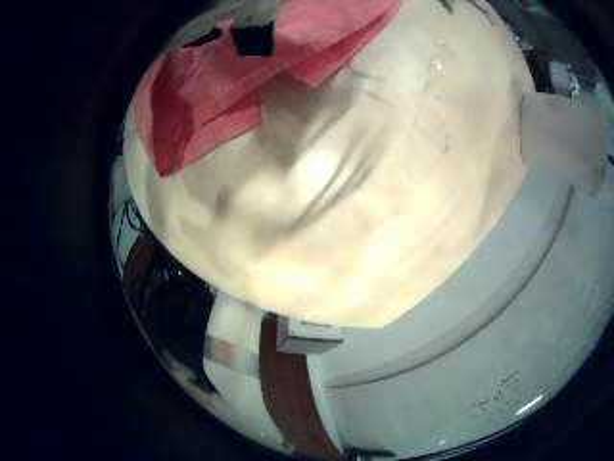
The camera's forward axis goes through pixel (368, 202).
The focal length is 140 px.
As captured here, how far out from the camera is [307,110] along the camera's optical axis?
9.5 cm

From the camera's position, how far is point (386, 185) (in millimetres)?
142

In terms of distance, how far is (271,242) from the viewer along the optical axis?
0.131m

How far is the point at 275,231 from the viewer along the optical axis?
127mm

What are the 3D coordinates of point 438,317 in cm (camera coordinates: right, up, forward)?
(35.5, -58.2, 55.8)

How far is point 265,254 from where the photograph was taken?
134 mm

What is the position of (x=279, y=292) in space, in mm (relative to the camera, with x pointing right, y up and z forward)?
(-127, -128, 163)

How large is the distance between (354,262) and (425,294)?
0.237 m

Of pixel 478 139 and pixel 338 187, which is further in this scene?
pixel 478 139

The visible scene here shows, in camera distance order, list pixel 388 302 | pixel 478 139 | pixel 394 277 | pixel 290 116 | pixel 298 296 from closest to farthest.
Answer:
pixel 290 116 < pixel 478 139 < pixel 298 296 < pixel 394 277 < pixel 388 302

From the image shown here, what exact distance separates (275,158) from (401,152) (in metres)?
0.114

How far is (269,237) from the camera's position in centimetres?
12.8

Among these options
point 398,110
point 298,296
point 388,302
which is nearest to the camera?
point 398,110

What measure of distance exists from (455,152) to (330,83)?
15.1 cm

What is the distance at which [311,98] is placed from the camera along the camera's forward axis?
0.302ft

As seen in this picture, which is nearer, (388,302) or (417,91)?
(417,91)

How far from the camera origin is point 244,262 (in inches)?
5.10

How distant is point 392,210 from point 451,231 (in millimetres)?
127

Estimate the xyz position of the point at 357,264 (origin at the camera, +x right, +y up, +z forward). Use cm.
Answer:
(-1.4, -7.9, 17.7)

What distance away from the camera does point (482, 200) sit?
0.680 ft

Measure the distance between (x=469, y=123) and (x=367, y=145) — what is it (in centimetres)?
13.5

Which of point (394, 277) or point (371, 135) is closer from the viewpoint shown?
point (371, 135)

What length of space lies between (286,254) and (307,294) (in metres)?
0.085
